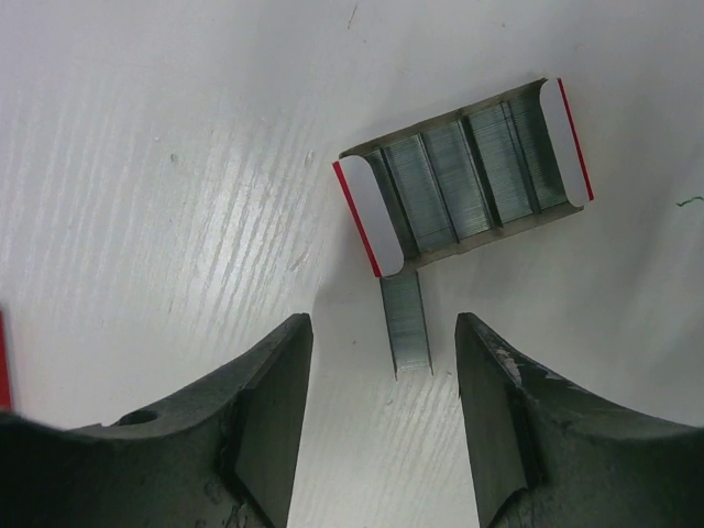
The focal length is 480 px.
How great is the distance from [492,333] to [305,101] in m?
0.090

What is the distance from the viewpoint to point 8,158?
159 millimetres

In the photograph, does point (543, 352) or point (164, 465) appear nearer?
point (164, 465)

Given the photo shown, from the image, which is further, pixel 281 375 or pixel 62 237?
pixel 62 237

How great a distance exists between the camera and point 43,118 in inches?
6.14

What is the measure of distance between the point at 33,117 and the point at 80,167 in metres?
0.020

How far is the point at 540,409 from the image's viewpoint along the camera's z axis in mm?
74

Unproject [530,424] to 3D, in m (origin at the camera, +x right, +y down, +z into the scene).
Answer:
(0.028, 0.025, 0.071)

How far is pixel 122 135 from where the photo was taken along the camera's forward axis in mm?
155

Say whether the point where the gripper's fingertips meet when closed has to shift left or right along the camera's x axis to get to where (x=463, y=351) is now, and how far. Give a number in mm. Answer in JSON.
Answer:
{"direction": "right", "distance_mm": 22}

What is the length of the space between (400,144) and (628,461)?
4.61 inches

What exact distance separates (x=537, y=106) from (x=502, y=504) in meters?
0.110

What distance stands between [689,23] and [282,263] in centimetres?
14.7

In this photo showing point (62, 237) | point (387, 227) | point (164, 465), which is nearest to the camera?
point (164, 465)

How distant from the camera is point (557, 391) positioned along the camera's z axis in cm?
8.3

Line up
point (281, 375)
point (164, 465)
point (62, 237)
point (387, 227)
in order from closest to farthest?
point (164, 465)
point (281, 375)
point (387, 227)
point (62, 237)

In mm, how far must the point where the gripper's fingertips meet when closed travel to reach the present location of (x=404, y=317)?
13

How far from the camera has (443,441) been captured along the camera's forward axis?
0.549 ft

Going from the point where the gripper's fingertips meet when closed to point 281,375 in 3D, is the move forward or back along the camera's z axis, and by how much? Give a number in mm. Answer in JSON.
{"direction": "back", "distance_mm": 42}

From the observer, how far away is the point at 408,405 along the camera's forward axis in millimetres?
166

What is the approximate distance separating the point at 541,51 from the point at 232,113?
9.7 centimetres

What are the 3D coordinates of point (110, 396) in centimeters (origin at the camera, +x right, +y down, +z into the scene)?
(-8.4, 4.7, 17.3)

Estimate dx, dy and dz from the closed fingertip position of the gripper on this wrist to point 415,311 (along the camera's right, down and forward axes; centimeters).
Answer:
(1.1, -0.3, 1.0)

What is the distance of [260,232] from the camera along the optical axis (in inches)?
6.21

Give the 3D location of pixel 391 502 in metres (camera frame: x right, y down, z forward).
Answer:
(0.015, 0.088, 0.174)

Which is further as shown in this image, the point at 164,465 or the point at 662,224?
the point at 662,224

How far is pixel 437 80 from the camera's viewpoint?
5.69 inches
